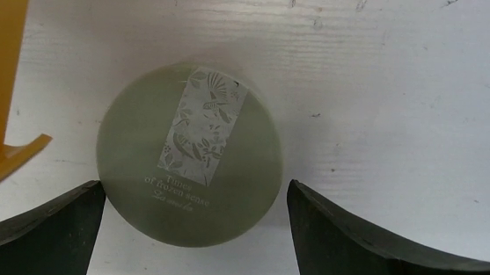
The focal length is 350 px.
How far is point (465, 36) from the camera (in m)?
0.138
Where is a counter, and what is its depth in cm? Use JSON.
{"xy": [385, 51], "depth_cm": 14.2}
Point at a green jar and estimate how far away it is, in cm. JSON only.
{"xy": [189, 167], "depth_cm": 13.4}
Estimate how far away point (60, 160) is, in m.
0.170
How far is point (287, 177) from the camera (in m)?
0.162
